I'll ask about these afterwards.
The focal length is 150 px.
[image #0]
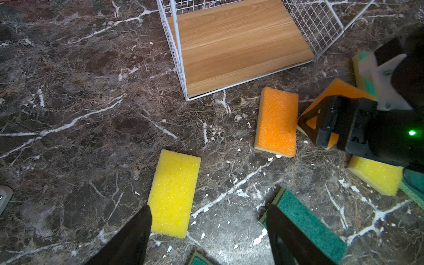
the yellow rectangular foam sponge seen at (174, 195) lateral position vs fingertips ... Left 5.0 cm.
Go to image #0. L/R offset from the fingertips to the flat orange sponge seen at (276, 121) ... Right 13.1 cm.
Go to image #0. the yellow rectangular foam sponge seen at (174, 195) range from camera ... 23.5 cm.
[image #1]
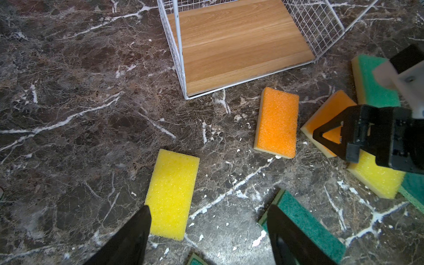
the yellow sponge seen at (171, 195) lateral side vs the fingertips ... Left.
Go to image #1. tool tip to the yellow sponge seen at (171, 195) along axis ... 10.2 cm.
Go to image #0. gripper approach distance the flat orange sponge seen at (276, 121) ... 18.9 cm.
